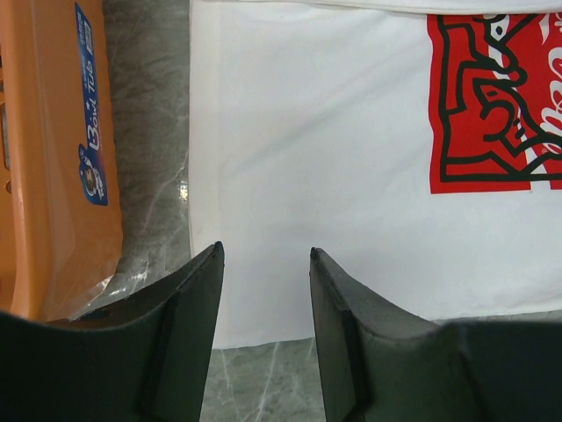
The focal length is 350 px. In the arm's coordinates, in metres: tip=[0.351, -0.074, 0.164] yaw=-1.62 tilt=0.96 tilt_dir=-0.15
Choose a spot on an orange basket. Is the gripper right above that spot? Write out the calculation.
Orange basket: at (61, 235)
Spot straight below the gripper: (249, 245)
Offset right in the picture ~ -0.098 m
Offset up in the picture ~ 0.007 m
Picture right, in the arm's axes = (cos(yaw), sin(yaw)) = (cos(-1.62), sin(-1.62)) = (-0.049, -0.999)
Picture up, in the arm's axes = (-sin(yaw), cos(yaw)) = (0.999, -0.049)
Move = offset right * picture right + offset up * picture up = -0.098 * (-0.049, -0.999) + 0.007 * (0.999, -0.049) = (0.012, 0.098) m
Target = tip + move = (0.351, -0.074) + (0.012, 0.098) = (0.363, 0.024) m
Distance to move = sqrt(0.012**2 + 0.098**2) = 0.099 m
Lined up (within 0.02 m)? 0.099 >= 0.02, so no
